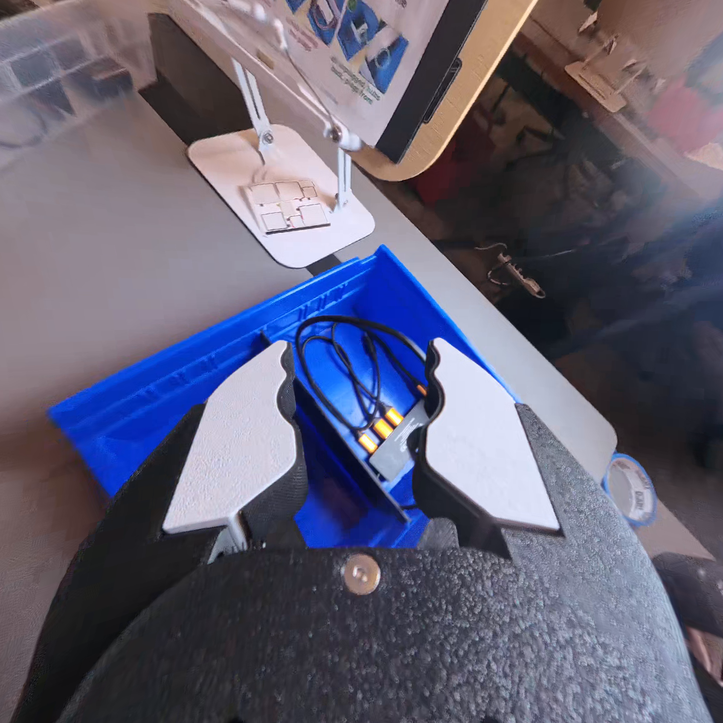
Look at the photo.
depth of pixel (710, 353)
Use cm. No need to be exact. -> That's 185 centimeters.
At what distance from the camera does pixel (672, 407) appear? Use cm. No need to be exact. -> 162 centimeters, roughly.
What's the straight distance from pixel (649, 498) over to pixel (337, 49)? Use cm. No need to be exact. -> Around 63 centimeters, point to point.
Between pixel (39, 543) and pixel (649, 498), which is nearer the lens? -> Pixel (39, 543) sits closer.
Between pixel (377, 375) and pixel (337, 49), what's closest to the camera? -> Pixel (337, 49) is nearer the lens.
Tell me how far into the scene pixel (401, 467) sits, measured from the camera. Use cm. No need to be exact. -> It's about 32 centimeters away.
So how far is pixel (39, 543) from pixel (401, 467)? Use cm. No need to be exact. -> roughly 30 centimeters
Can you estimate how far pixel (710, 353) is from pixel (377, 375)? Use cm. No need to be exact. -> Around 260 centimeters.
